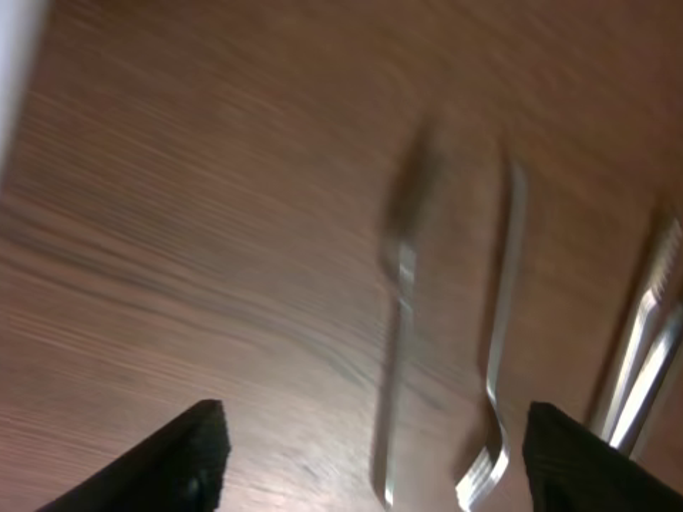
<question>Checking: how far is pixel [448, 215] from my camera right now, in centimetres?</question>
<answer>The depth is 22.1 centimetres.</answer>
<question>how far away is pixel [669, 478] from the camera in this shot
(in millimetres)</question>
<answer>The depth is 294 millimetres.</answer>
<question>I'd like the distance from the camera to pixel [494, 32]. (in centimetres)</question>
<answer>20.2 centimetres.</answer>
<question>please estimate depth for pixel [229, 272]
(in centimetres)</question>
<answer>Approximately 21.1 centimetres.</answer>
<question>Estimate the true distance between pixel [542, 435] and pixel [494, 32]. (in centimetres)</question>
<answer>They're about 18.3 centimetres apart.</answer>
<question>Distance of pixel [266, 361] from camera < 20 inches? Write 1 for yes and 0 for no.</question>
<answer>1</answer>
